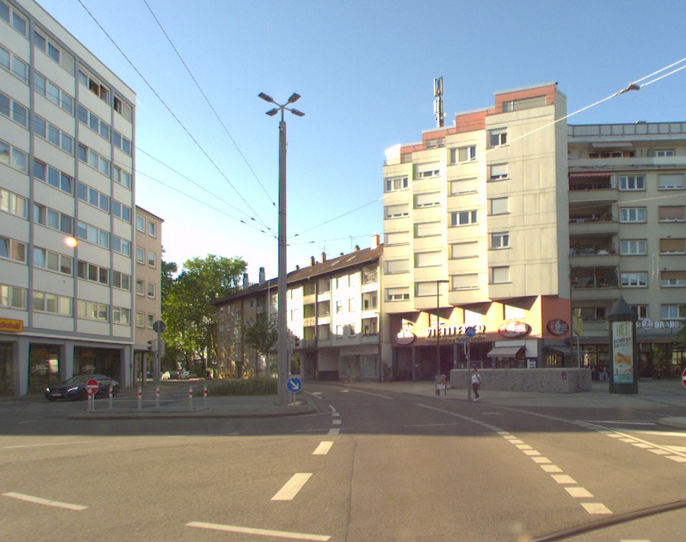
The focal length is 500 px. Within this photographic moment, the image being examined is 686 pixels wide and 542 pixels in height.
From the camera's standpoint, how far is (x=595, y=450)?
27.7ft

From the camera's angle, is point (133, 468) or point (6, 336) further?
point (6, 336)

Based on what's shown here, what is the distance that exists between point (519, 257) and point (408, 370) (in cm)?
1914

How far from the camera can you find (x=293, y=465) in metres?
7.82

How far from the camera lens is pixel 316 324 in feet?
202

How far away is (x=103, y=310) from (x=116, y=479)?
37.6 m

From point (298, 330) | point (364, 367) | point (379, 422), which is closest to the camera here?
point (379, 422)

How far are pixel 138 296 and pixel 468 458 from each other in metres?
43.3

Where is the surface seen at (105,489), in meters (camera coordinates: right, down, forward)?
(-3.06, 2.82, 6.57)

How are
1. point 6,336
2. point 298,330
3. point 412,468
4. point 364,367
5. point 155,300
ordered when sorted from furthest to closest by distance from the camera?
point 298,330 > point 364,367 > point 155,300 > point 6,336 > point 412,468

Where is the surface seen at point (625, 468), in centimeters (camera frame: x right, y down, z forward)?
(439, 297, 680)

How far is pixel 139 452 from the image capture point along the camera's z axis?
941 centimetres

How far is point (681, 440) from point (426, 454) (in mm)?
5706

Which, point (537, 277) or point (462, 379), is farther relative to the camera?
point (537, 277)

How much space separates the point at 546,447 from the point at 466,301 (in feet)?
111

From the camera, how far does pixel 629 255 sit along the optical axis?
4014 cm

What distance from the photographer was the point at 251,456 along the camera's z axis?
871 cm

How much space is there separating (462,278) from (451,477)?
37.1m

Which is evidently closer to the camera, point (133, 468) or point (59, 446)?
point (133, 468)

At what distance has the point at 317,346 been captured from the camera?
6086 cm

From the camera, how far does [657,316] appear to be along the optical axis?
38.6 metres

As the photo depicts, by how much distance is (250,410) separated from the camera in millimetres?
21543

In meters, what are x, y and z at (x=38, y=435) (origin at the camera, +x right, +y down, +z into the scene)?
(-8.03, 4.40, 13.90)
